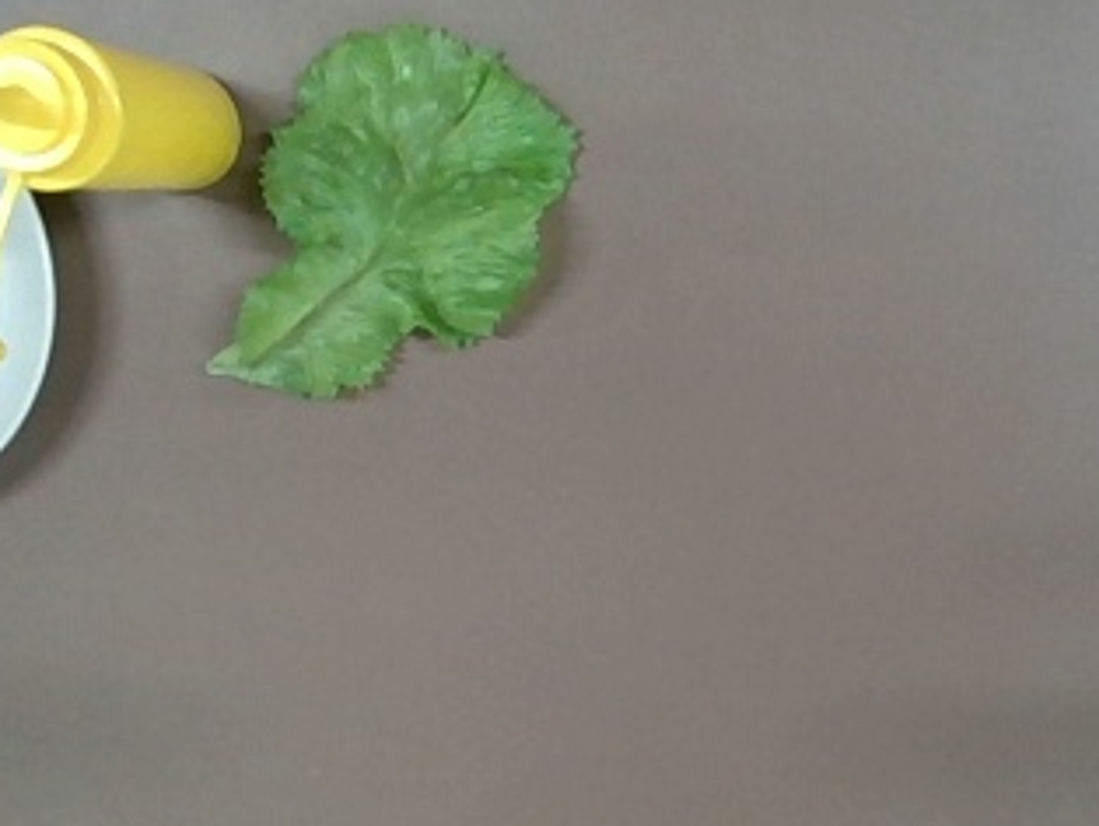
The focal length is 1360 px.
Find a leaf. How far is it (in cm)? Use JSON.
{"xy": [414, 169], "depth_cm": 52.5}
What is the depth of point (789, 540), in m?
0.57
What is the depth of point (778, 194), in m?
0.54
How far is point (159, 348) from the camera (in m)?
0.56
